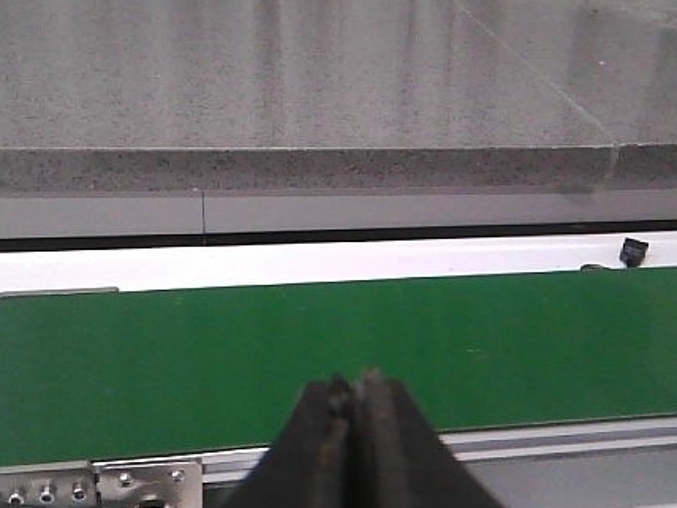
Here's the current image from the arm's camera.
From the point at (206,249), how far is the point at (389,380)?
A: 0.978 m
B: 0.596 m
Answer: B
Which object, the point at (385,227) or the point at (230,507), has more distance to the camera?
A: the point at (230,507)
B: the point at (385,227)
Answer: B
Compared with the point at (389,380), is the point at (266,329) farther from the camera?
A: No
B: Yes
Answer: B
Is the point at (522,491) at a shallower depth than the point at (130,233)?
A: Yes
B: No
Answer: A
